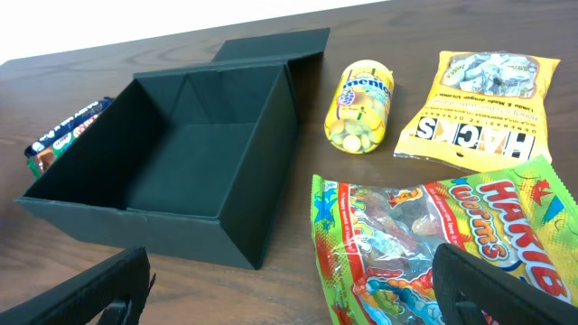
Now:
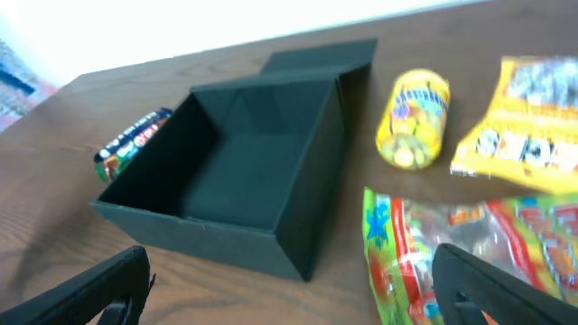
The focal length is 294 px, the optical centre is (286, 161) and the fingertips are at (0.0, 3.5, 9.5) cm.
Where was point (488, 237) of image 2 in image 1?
[425, 215]
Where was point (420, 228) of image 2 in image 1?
[364, 210]
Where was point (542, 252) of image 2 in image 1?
[469, 224]
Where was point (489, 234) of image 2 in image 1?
[425, 211]
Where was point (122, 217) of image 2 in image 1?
[54, 212]
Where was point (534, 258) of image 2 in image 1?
[462, 230]
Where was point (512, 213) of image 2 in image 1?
[445, 191]
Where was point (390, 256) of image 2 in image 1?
[336, 238]
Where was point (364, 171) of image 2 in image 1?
[314, 158]
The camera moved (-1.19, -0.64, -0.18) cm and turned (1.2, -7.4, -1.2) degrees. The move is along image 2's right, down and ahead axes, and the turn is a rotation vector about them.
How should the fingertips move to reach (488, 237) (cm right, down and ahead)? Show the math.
In image 1: (425, 215)
Lens distortion: small, but the shift is too small to rely on once the turn is undone
Depth by eye ≈ 20.1 cm
Right of the camera ≈ 14.0 cm
Down from the camera ≈ 5.3 cm
From the fingertips = (right, down, depth) − fingertips = (14.0, 5.3, 20.1) − (0.0, 3.5, 9.5) = (14.0, 1.8, 10.6) cm
Between the fingers? no
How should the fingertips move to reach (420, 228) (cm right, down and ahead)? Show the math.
In image 1: (364, 210)
Lens distortion: small, but the shift is too small to rely on once the turn is undone
Depth by eye ≈ 21.3 cm
Right of the camera = (x − centre x) × depth ÷ focal length = (420 − 286) × 21.3 ÷ 294 = 9.7 cm
Down from the camera = (y − centre y) × depth ÷ focal length = (228 − 161) × 21.3 ÷ 294 = 4.9 cm
From the fingertips = (right, down, depth) − fingertips = (9.7, 4.9, 21.3) − (0.0, 3.5, 9.5) = (9.7, 1.4, 11.8) cm
Between the fingers? no
